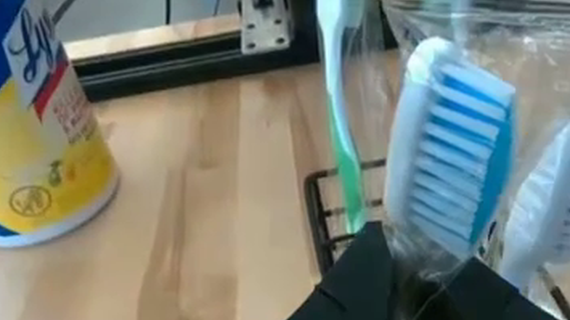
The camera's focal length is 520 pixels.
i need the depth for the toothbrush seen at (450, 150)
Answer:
0.08 meters
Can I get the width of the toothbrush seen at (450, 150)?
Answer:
0.02 meters
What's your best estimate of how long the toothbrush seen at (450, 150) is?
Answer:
0.03 meters
